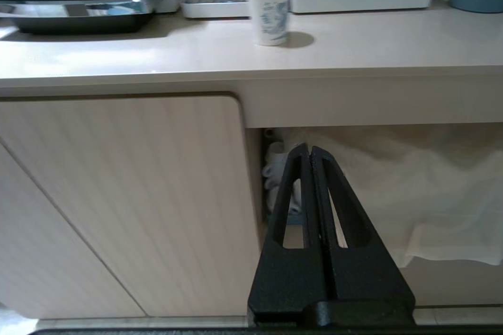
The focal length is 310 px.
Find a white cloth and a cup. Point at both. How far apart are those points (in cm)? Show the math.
White cloth: pixel (460, 185), depth ≈ 73.5 cm
Cup: pixel (266, 13), depth ≈ 46.2 cm
Difference in the image plane ≈ 52.5 cm
Depth difference = 73.5 - 46.2 = 27.3 cm
Distance = √(difference in the image plane² + depth difference²) = √(52.5² + 27.3²) = 59.2 cm
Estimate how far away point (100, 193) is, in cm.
60.0
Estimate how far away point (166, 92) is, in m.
0.464
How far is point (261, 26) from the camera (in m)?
0.477
